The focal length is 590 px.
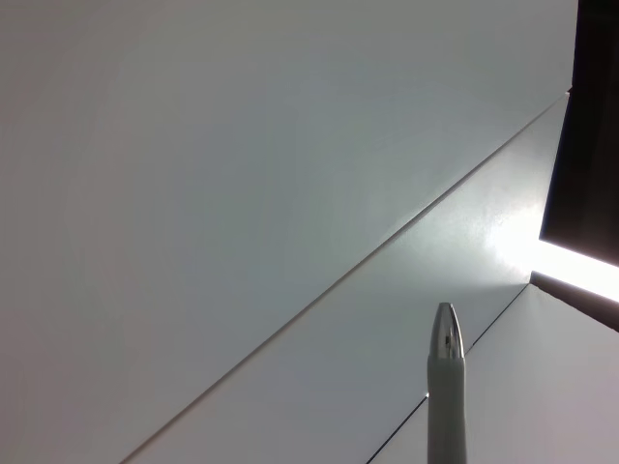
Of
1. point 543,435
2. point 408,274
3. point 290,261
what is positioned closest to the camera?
point 290,261

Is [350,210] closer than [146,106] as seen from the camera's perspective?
No

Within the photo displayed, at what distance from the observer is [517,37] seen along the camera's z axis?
715mm

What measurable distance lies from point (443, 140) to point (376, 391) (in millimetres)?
364

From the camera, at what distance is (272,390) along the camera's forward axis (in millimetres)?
613

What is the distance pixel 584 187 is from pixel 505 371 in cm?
324.4

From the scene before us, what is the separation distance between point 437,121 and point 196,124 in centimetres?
33.1

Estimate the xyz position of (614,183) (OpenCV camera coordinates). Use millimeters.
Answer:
(1955, -326, 3731)

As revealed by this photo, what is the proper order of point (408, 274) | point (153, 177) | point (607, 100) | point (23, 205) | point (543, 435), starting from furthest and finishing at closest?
point (607, 100)
point (543, 435)
point (408, 274)
point (153, 177)
point (23, 205)

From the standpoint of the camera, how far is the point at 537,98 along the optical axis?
83.1cm

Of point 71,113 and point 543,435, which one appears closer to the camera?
point 71,113

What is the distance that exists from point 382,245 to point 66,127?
406 millimetres

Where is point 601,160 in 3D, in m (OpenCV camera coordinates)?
(1.870, -0.466, 3.731)

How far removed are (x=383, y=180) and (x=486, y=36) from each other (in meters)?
0.21

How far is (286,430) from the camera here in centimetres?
67.0

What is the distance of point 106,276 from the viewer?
0.40m

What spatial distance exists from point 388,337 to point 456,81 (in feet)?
1.11

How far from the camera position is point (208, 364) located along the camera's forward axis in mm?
518

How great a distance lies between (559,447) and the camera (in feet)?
2.96

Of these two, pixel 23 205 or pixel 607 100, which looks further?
pixel 607 100

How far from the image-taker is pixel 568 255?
360.6 centimetres

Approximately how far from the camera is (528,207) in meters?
1.00

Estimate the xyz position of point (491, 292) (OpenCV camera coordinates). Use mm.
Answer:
(330, 100, 1034)
